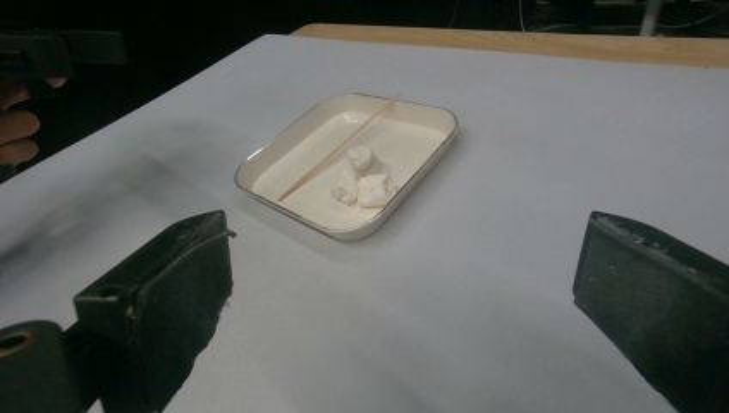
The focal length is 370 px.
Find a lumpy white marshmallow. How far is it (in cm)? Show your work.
Location: (375, 184)
Edges: (377, 174), (377, 205)
Span in pixels = 205 - 174 = 31 px
Real span: about 2.2 cm
Distance from the camera = focal length * real span / span in pixels = 370 * 2.2 / 31 = 26.3 cm
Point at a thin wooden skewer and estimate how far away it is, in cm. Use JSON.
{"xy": [310, 174], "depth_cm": 31.7}
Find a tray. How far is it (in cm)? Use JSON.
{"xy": [408, 131], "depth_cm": 32.5}
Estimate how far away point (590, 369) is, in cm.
16.5
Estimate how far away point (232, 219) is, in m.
0.30
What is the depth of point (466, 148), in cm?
29.3
